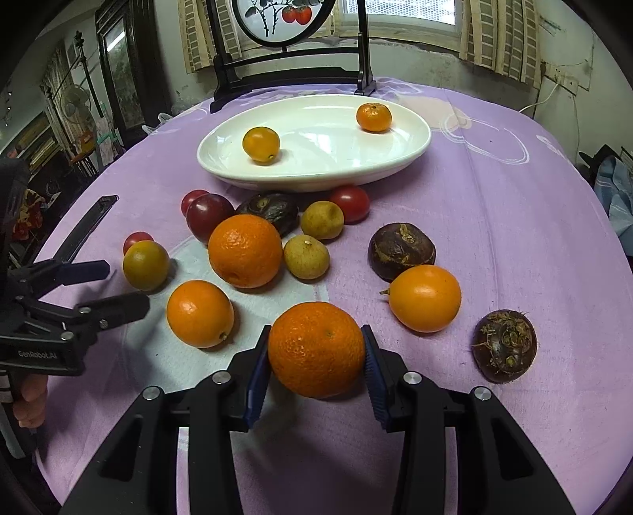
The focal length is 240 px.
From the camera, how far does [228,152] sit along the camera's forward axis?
25.3 centimetres

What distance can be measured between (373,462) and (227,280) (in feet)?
0.420

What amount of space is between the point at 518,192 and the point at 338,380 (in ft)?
0.833

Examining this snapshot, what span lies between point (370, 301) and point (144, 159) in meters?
0.446

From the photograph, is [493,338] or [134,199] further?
[134,199]

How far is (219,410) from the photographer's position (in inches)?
2.34

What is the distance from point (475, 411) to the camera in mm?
54

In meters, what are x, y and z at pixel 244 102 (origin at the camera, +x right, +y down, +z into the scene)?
(-0.162, -0.370, 0.428)

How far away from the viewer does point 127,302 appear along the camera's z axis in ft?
0.368

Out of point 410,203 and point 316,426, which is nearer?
point 316,426

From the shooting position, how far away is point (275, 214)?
161 millimetres

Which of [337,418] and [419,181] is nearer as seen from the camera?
[337,418]

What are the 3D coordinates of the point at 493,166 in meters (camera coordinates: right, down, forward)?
(0.200, -0.118, 0.207)

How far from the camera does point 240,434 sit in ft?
0.326

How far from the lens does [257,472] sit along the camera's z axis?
0.284ft

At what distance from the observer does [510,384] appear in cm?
9.4

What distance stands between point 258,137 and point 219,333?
0.608 feet

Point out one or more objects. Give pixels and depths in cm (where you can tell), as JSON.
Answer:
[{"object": "plate", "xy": [412, 147]}, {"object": "dark brown fruit", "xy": [505, 345], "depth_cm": 9.5}]
